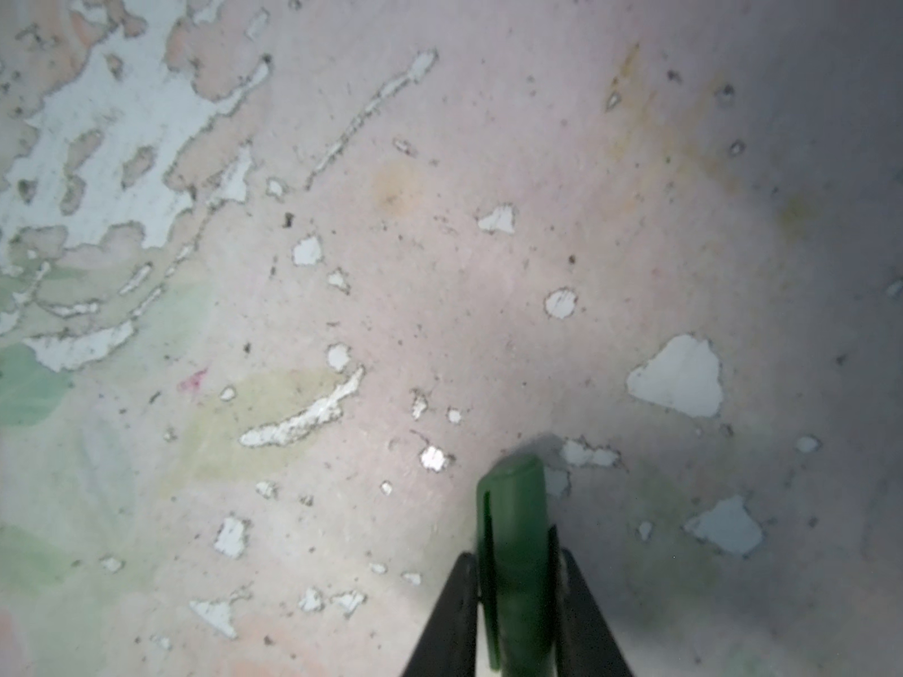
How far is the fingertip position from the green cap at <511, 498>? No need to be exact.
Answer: 2 cm.
